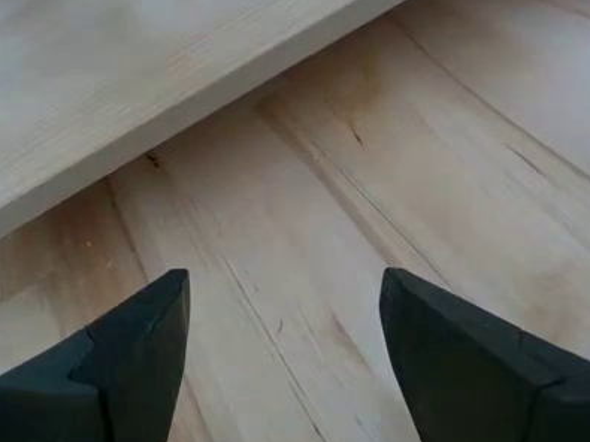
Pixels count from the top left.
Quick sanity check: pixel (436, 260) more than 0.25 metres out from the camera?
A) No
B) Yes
A

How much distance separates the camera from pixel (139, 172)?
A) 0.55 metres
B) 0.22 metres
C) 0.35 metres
B

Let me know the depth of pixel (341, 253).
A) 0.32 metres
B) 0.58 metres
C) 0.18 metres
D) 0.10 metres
C

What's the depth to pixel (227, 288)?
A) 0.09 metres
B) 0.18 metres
B

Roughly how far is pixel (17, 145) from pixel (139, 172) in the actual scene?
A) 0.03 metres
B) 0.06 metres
B

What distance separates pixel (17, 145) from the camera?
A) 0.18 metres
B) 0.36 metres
A

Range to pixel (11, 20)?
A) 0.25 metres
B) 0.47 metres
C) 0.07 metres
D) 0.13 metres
A

